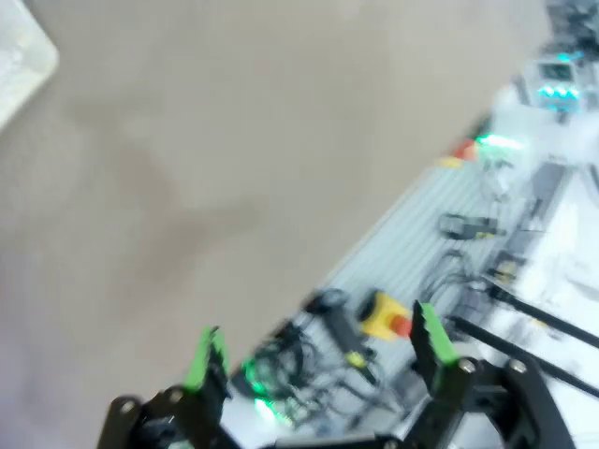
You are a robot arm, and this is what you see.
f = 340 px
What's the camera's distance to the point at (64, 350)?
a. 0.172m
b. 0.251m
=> b
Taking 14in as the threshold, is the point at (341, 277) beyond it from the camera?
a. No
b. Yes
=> b
